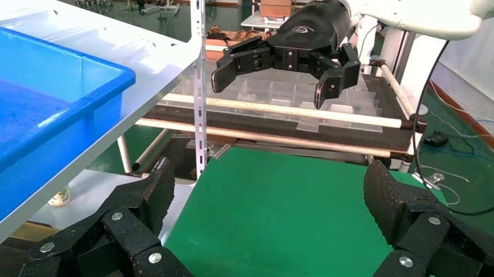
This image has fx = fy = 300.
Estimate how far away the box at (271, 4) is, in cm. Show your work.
True span ≈ 28.7 cm
Endpoints: (260, 4), (292, 4)
Apparent span = 292 − 260 = 32 px
Distance from the camera = focal length × true span ÷ apparent span = 300 × 28.7 ÷ 32 = 269.1 cm
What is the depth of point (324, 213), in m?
0.630
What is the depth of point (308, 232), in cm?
58.5
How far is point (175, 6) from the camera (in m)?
5.417
